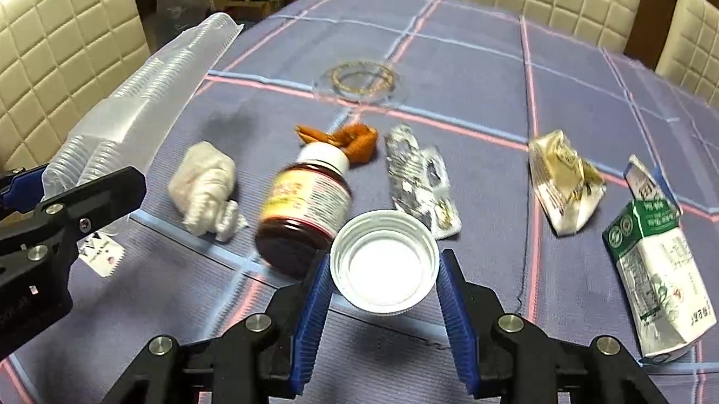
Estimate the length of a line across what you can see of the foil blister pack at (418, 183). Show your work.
Real span ~ 3.7 cm
Opposite edges: (390, 191), (447, 175)
Apparent span = sqrt((447 - 390)**2 + (191 - 175)**2) = 59 px
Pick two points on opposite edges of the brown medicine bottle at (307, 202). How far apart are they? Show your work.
Real span ~ 7.5 cm
Opposite edges: (275, 268), (336, 146)
Apparent span = sqrt((336 - 275)**2 + (268 - 146)**2) = 136 px
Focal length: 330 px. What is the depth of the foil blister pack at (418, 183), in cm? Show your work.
Distance = focal length * real span / apparent span = 330 * 3.7 / 59 = 20.7 cm
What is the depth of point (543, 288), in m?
0.174
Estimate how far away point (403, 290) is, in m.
0.115
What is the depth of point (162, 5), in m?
1.614
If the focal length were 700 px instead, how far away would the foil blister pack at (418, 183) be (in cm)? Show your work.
Distance = focal length * real span / apparent span = 700 * 3.7 / 59 = 43.9 cm
